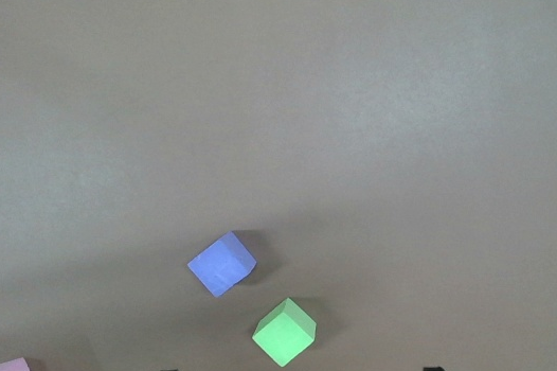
Relative to the camera, the green cube at (285, 331) sits at a depth of 54.9 cm.
To fit around the loose purple cube at (222, 263), the fingers should spread 7.4 cm.
